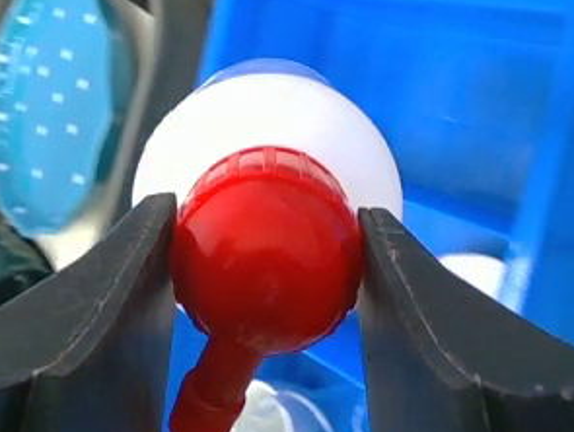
Query: depth from camera for the spot at (571, 98)
Result: 9.8 in
Query: Next, the distance between the spot at (366, 170) and the spot at (327, 316).
Result: 1.5 in
Query: Could you work out the distance between the spot at (107, 310) and the spot at (571, 98)?
Result: 7.9 in
